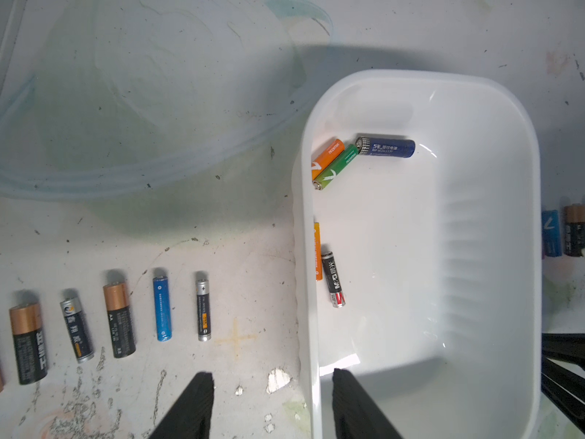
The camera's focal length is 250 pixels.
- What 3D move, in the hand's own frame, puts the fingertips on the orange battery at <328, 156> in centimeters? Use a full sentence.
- I can touch the orange battery at <328, 156> with my fingertips by moving 4.2cm to the right, 4.9cm up and 13.4cm forward.
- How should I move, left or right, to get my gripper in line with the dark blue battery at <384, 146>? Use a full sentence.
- To line up with the dark blue battery at <384, 146>, the gripper must shift right.
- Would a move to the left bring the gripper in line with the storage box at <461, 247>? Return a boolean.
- False
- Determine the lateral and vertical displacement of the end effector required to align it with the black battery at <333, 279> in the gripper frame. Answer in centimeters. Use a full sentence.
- To center the black battery at <333, 279> on the tool axis, the gripper moves 4.7cm to the right and 3.3cm down.
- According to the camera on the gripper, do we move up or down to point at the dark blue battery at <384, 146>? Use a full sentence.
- Going by the hand-eye camera, the hand must shift toward the dark blue battery at <384, 146> up.
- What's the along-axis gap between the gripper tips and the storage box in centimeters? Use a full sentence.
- Along the tool axis, the storage box sits beyond the tool tip by 12.3cm.
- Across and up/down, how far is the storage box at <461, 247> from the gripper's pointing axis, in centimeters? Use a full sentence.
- Aligning the claw with the storage box at <461, 247> in gripper coordinates takes 16.4cm to the right and 2.2cm down.
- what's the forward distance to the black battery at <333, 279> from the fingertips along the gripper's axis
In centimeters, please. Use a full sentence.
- The along-axis distance from the fingertips to the black battery at <333, 279> works out to 9.5cm.
